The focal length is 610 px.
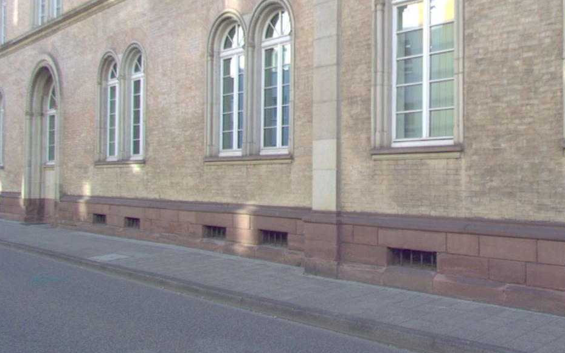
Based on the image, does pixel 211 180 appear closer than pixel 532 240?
No

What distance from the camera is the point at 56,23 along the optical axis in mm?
18570

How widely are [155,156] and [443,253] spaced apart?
8274 millimetres

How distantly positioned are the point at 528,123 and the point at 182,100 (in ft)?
27.1

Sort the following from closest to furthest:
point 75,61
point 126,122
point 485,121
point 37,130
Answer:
point 485,121
point 126,122
point 75,61
point 37,130

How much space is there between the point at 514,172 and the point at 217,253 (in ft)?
21.3

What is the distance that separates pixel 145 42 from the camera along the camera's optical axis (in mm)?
14478

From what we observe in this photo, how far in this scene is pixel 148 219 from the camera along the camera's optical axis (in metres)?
14.0

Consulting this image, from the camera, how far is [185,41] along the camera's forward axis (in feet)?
42.6

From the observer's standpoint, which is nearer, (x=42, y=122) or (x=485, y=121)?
(x=485, y=121)

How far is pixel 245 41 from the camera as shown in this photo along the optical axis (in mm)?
11268

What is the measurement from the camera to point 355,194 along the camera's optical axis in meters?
8.60

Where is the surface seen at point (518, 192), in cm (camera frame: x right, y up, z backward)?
(265, -19, -654)

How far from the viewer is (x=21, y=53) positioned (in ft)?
70.6

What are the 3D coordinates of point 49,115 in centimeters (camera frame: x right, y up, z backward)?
(-734, 191, -2068)

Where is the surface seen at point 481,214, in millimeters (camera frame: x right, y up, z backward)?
(2354, -434, -6925)

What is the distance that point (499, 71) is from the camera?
6714 millimetres

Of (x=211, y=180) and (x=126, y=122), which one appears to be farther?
(x=126, y=122)

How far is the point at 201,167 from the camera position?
12.5m

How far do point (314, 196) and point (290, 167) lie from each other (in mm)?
743

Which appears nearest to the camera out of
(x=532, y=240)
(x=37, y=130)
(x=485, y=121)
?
(x=532, y=240)

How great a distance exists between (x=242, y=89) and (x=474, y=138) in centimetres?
533

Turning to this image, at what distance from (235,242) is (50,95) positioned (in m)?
12.1
